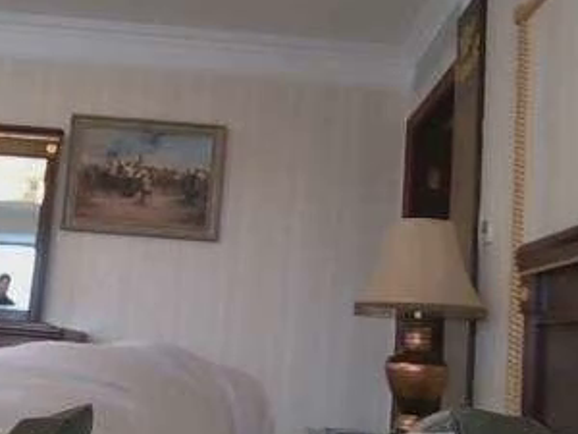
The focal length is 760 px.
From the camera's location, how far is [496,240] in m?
2.479

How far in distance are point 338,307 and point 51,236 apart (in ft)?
4.820

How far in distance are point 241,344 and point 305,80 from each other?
1396 mm

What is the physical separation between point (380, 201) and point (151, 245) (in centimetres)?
117.8

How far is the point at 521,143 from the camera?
7.734 feet

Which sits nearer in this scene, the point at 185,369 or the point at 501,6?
the point at 185,369

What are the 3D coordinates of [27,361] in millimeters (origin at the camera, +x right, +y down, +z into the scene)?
(-397, 220, 1115)

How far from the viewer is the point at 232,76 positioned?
392.7 centimetres

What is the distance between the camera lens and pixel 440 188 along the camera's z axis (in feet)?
12.258

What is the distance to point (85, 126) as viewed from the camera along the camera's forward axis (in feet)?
12.485

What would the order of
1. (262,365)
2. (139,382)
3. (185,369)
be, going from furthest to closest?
(262,365) > (185,369) > (139,382)

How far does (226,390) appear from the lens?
1.698 meters

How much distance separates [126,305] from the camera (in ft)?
12.042

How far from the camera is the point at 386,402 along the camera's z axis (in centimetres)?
368.6

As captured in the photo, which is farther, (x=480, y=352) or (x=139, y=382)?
(x=480, y=352)

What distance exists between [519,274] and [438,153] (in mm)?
1759

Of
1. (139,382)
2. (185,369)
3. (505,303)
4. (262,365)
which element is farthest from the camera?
(262,365)

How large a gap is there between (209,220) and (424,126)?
1.150 meters

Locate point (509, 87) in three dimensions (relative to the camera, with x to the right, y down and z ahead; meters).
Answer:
(0.710, -0.417, 2.513)

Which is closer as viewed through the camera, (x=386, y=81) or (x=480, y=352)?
(x=480, y=352)

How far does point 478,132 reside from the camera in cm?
277.2

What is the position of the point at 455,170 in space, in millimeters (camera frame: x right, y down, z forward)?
(636, -176, 2964)

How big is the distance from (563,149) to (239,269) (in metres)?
2.007
